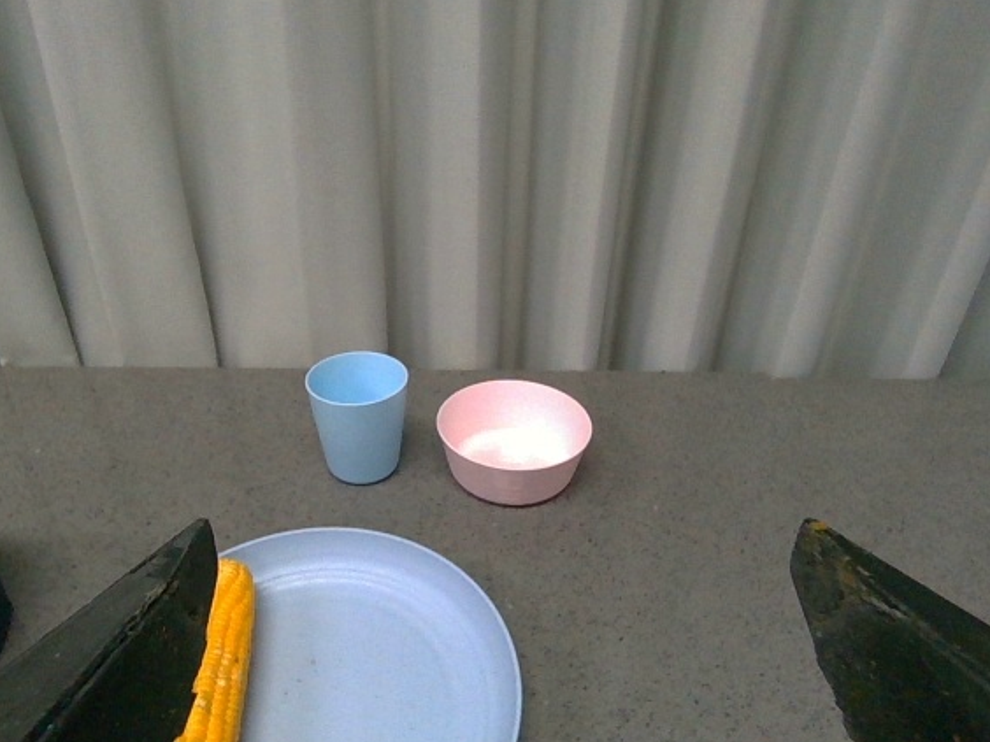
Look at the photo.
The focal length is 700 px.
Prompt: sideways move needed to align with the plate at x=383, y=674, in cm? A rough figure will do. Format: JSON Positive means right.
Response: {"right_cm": -4}

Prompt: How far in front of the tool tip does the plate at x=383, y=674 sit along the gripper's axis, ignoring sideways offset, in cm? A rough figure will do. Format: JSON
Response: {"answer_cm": 18}

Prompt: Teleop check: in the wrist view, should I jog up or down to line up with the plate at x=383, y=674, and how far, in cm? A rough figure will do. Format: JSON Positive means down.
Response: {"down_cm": 27}

